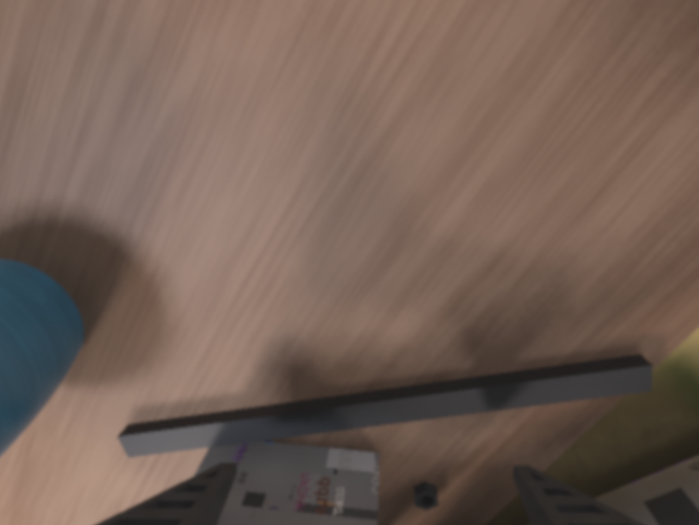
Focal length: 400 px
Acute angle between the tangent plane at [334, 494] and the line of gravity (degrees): 0
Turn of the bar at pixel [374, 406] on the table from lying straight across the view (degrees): 12
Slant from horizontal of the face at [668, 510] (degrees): 81
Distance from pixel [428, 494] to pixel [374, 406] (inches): 2
